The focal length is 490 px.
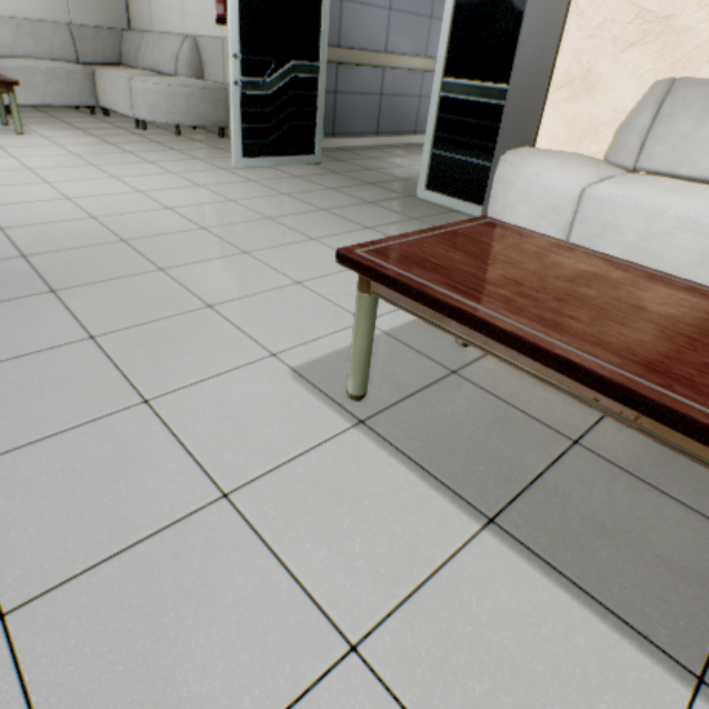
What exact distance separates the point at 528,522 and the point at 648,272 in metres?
0.86

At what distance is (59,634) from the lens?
1.00 metres

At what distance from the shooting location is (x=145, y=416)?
5.11 feet

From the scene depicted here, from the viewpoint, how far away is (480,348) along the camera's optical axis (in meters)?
1.26

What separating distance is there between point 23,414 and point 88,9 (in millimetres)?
7970

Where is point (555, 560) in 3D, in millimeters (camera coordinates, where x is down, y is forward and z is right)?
(505, 1249, 498)

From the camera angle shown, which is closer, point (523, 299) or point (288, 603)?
point (288, 603)

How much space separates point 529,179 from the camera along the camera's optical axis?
8.67 feet

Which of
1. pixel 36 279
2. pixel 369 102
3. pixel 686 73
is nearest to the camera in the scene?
pixel 36 279

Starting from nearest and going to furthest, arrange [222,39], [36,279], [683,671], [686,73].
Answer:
[683,671] < [36,279] < [686,73] < [222,39]

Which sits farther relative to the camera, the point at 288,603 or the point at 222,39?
the point at 222,39

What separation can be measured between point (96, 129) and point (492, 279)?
6222 mm

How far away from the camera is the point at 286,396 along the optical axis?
171 centimetres

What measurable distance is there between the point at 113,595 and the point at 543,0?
150 inches

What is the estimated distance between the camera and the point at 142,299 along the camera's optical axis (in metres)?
2.22

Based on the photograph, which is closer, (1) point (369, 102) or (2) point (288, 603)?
(2) point (288, 603)

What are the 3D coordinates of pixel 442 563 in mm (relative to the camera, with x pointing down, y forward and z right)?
(498, 1212, 210)

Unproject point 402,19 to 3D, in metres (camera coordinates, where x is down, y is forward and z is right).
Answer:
(-4.35, 6.13, 0.62)

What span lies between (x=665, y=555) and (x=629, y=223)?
1587mm

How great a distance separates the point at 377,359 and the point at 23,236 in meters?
2.21

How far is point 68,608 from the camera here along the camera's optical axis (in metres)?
1.04

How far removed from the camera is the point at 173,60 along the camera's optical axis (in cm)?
611

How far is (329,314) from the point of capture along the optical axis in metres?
2.26
